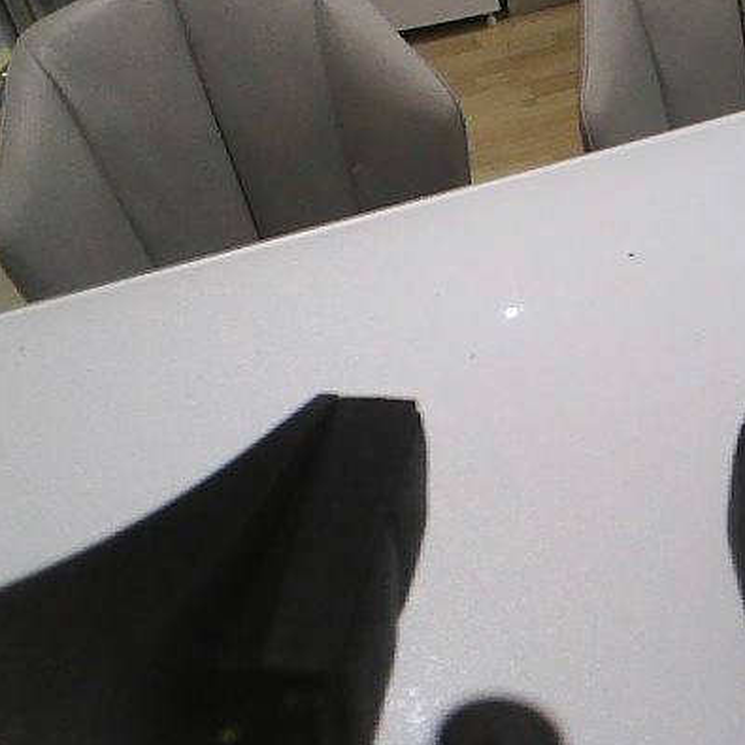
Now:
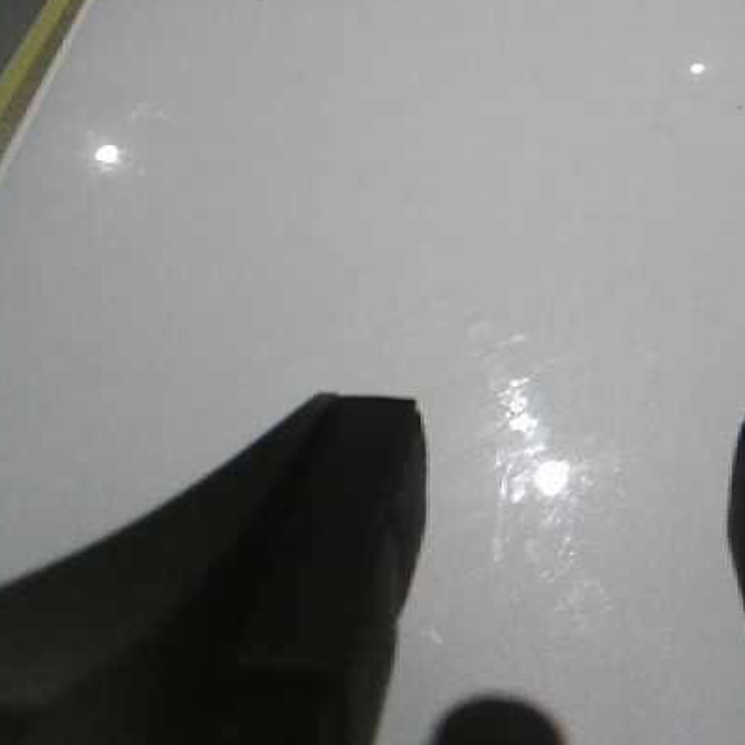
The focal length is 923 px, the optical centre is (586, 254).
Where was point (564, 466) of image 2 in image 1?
hidden
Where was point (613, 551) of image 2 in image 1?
out of view
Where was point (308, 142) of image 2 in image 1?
[77, 476]
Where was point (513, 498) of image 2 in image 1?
out of view
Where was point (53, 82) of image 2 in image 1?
out of view
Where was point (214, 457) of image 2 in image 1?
out of view
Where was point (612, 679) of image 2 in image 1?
out of view
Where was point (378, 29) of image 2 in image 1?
[141, 357]
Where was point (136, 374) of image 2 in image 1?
out of view
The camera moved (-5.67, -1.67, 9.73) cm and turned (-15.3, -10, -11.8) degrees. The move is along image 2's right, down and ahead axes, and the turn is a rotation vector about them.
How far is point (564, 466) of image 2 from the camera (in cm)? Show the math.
In image 1: hidden, so can't triangulate
Estimated depth: about 42.0 cm
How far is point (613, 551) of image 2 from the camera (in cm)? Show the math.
In image 1: out of view, so can't triangulate
Estimated depth: about 39.2 cm
